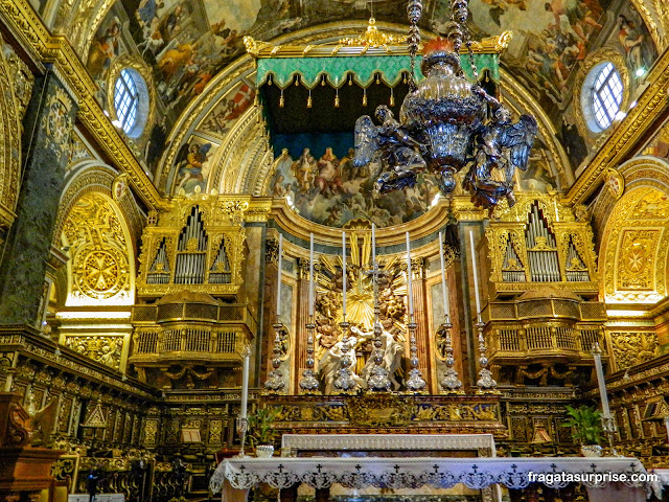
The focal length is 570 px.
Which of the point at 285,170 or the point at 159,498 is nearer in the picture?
the point at 159,498

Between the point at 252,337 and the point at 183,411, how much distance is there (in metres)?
2.06

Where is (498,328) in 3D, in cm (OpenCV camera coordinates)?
(330, 157, 1153)

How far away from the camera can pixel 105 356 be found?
39.3 ft

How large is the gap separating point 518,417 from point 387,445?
5.91m

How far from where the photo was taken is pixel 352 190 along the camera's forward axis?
15891 millimetres

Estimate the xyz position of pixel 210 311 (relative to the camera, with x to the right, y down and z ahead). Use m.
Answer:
(-2.52, 1.22, 11.65)

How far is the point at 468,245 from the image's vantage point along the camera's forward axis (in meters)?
13.2

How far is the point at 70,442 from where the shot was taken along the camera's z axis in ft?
26.7

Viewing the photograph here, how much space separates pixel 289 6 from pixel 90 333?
8939mm

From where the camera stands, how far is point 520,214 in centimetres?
1254

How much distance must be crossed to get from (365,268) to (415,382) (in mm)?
7662

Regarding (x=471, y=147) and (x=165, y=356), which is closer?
(x=471, y=147)

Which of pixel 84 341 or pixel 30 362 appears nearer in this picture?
pixel 30 362

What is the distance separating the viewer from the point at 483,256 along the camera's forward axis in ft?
41.6

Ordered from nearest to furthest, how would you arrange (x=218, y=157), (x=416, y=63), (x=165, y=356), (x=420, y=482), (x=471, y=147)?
(x=420, y=482), (x=471, y=147), (x=416, y=63), (x=165, y=356), (x=218, y=157)

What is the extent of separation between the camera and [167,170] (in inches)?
545

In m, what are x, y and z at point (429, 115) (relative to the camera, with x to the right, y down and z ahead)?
(0.96, -1.38, 5.84)

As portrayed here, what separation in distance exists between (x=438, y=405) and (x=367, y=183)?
375 inches

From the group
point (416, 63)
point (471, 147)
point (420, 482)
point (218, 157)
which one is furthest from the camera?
point (218, 157)

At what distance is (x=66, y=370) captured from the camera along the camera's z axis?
800cm

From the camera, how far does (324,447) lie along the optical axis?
664 centimetres

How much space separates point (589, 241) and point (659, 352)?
8.73 ft
